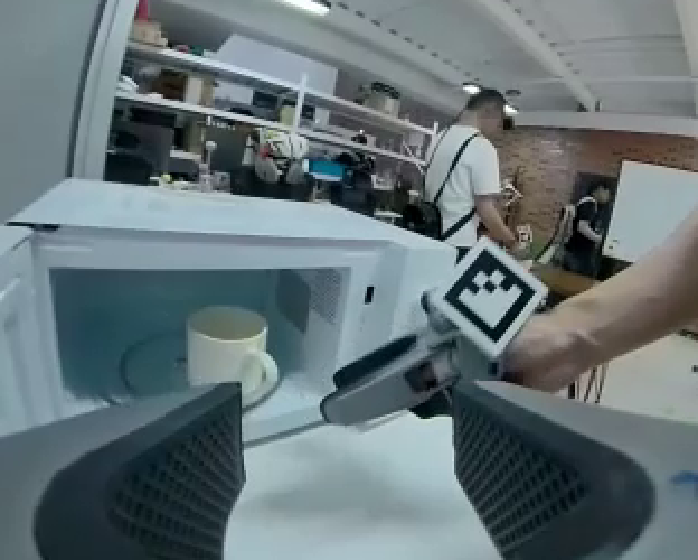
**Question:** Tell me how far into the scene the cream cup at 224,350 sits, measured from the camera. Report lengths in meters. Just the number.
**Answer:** 0.338

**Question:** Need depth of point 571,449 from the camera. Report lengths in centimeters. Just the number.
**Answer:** 6.7

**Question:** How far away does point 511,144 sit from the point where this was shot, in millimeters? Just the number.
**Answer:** 4616

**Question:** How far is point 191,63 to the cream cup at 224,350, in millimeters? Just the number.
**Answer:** 3430

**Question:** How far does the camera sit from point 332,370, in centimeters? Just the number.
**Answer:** 42.2

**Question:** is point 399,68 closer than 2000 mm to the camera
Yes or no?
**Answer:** no

